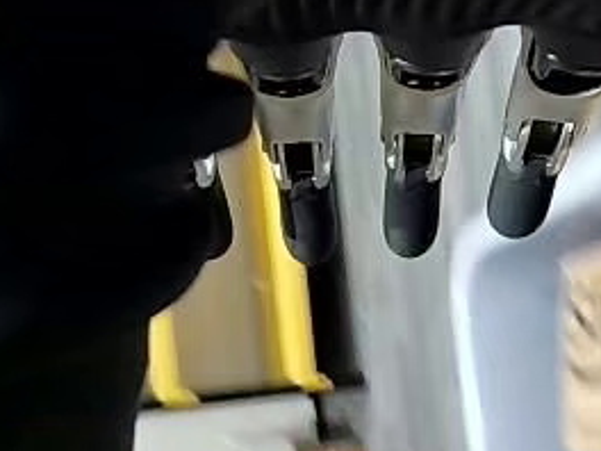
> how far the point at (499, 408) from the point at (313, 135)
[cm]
Approx. 36.4 centimeters.
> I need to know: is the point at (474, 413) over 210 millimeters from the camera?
Yep.
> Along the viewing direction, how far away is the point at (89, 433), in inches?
Approx. 2.4 inches.
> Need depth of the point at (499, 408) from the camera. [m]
Approx. 0.462 meters.
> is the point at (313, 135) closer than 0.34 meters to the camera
Yep.
